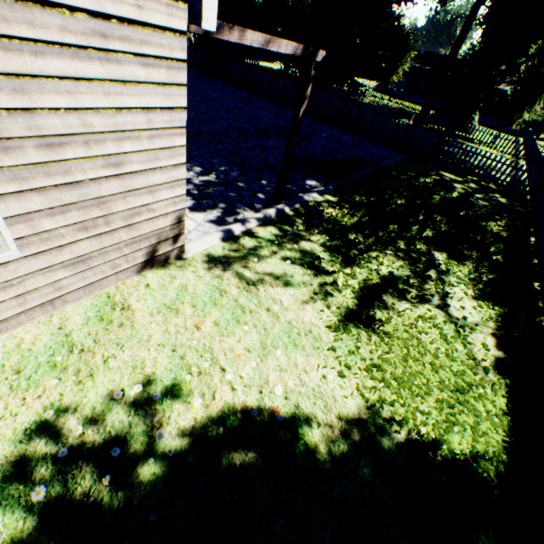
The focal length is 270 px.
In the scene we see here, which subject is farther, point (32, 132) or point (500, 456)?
point (500, 456)

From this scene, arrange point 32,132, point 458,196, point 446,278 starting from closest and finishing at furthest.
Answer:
point 32,132, point 446,278, point 458,196

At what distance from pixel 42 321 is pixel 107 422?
162 cm

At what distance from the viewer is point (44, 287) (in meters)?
3.21

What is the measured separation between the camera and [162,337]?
11.7 ft

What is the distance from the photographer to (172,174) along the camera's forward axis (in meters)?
3.75

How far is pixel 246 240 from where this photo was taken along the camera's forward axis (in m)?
5.60

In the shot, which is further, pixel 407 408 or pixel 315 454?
pixel 407 408

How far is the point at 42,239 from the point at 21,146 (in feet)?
3.13

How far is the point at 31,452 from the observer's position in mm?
2438

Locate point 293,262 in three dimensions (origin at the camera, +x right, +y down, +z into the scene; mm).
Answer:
(428, -193, 5375)

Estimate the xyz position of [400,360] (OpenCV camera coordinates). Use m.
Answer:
(1.94, 1.34, 4.10)

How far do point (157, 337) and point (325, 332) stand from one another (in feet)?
7.88

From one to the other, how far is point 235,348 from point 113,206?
2355mm

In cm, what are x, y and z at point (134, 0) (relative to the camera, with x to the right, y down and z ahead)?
(-123, -243, 244)

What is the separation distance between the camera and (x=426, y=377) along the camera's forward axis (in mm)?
3934

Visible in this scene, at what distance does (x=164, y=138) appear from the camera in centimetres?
336

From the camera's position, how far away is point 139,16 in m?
2.53

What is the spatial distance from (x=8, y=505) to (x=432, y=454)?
4.09 meters

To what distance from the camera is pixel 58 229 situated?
298cm

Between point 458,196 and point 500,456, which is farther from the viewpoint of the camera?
point 458,196

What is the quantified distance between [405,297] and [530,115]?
31552 millimetres

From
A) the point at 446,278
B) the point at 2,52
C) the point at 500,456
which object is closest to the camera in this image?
the point at 2,52
